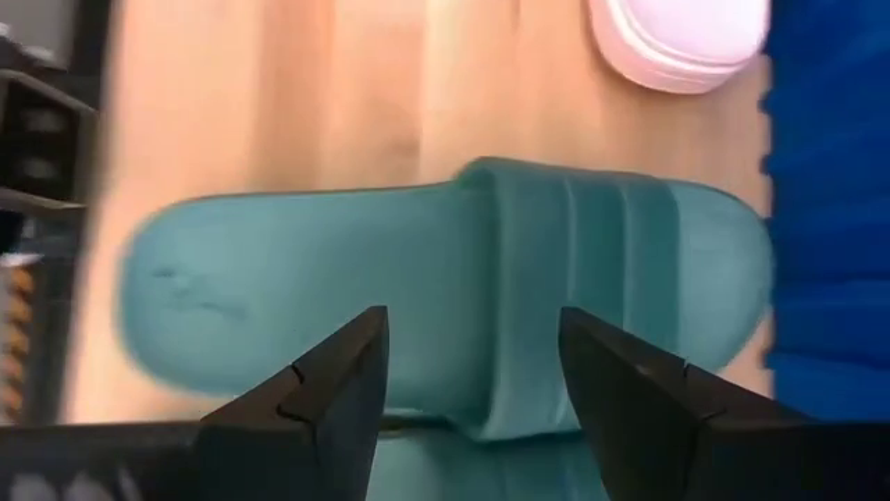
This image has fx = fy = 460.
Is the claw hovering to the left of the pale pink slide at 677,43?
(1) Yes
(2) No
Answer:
(1)
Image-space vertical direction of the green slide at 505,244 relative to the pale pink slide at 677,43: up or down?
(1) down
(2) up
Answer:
(1)
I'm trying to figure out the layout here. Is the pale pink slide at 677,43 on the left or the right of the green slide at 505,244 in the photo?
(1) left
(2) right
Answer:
(2)
